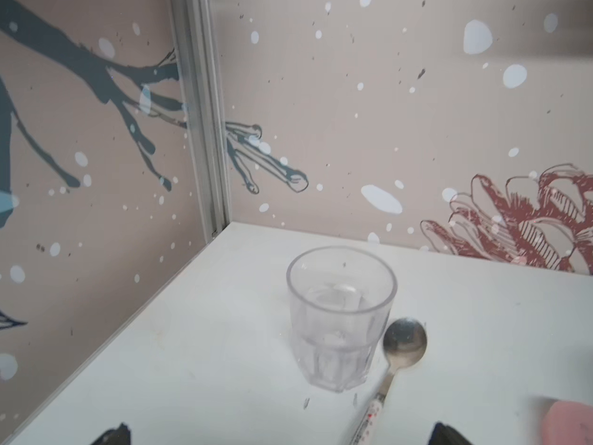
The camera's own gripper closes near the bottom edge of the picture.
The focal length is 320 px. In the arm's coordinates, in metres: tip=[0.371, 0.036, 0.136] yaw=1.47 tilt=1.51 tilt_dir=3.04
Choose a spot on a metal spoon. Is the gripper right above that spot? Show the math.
Metal spoon: at (402, 348)
Where the gripper would land: below the picture
Gap right in the picture ≈ 0.106 m
Gap up in the picture ≈ 0.149 m
Picture right, in the arm's axes = (cos(yaw), sin(yaw)) = (cos(1.47), sin(1.47)) = (0.101, 0.995)
Picture up, in the arm's axes = (-sin(yaw), cos(yaw)) = (-0.995, 0.101)
Move = gap right * picture right + gap up * picture up = 0.106 * (0.101, 0.995) + 0.149 * (-0.995, 0.101) = (-0.138, 0.121) m
Target = tip + move = (0.371, 0.036) + (-0.138, 0.121) = (0.233, 0.157) m
Length of the move = sqrt((-0.138)^2 + 0.121^2) = 0.184 m
Lined up (within 0.02 m)? 0.184 >= 0.02, so no
